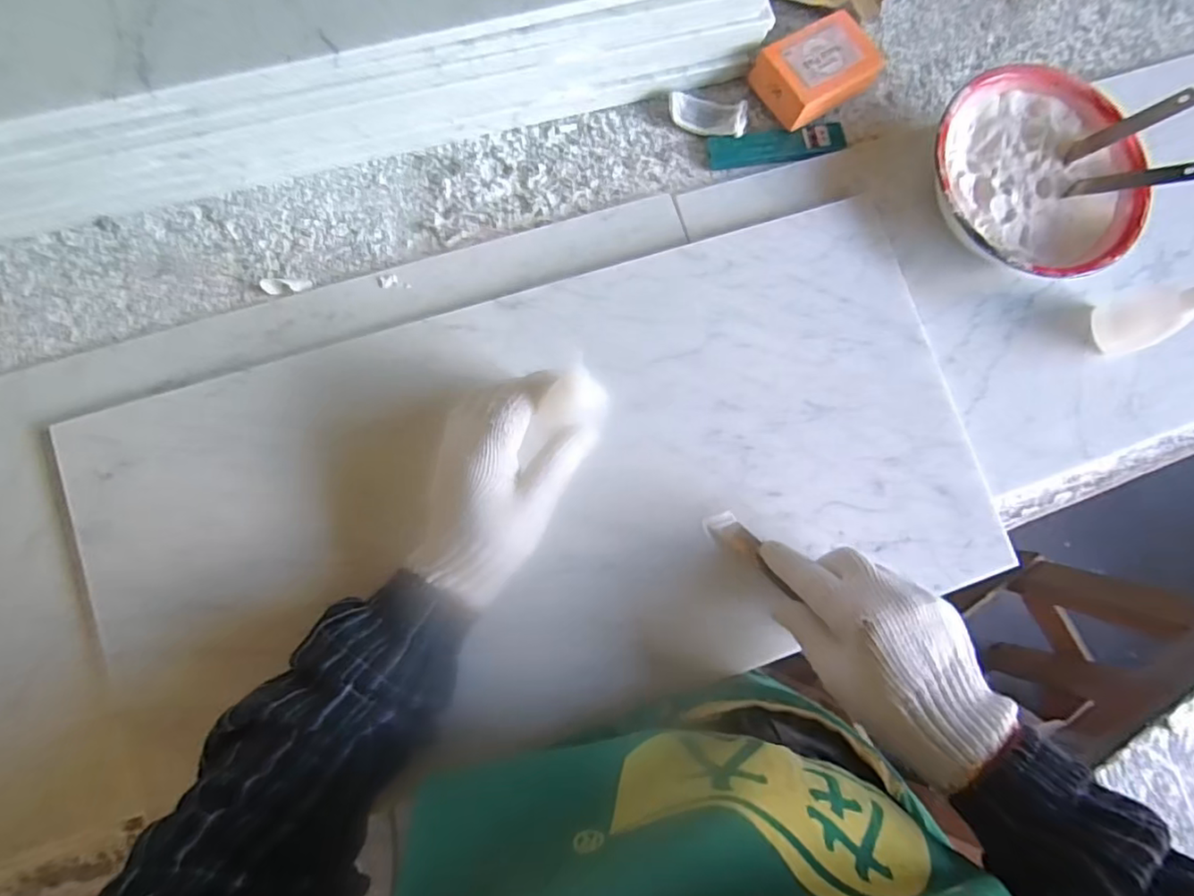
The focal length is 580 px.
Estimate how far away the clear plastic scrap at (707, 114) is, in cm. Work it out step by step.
Edges: (668, 111), (747, 121)
Physical span: about 6.4 cm
Apparent span = sqrt((747 - 668)^2 + (121 - 111)^2) = 80 px
Depth = focal length * physical span / apparent span = 580 * 6.4 / 80 = 46.4 cm
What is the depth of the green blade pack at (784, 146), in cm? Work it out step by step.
Edges: (706, 157), (845, 137)
Physical span: about 11.4 cm
Apparent span = sqrt((845 - 706)^2 + (157 - 137)^2) = 140 px
Depth = focal length * physical span / apparent span = 580 * 11.4 / 140 = 47.2 cm
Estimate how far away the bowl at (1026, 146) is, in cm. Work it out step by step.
Edges: (934, 165), (1149, 165)
Physical span: about 16.9 cm
Apparent span = 1149 - 934 = 215 px
Depth = focal length * physical span / apparent span = 580 * 16.9 / 215 = 45.6 cm
